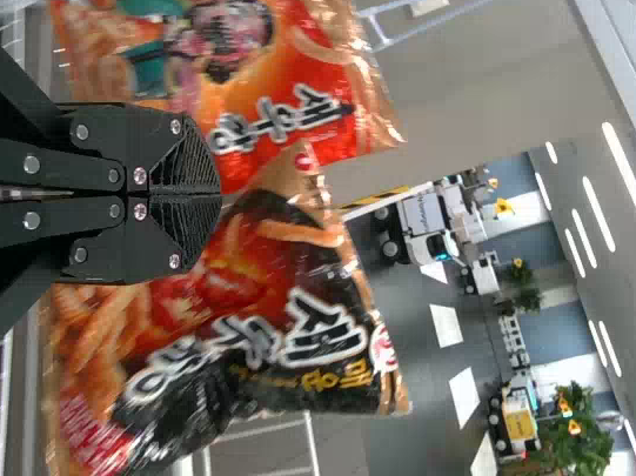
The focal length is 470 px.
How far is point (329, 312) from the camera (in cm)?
24.0
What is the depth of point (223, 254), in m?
0.270
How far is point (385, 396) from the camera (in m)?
0.247
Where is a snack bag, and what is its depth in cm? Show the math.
Pixel: (272, 326)
Edge pixels: (51, 350), (362, 274)
Apparent span = √((362 - 51)² + (350 - 274)²) = 320 px
Physical span ≈ 16.0 cm
Depth = focal length · physical span / apparent span = 470 · 16.0 / 320 = 23.5 cm
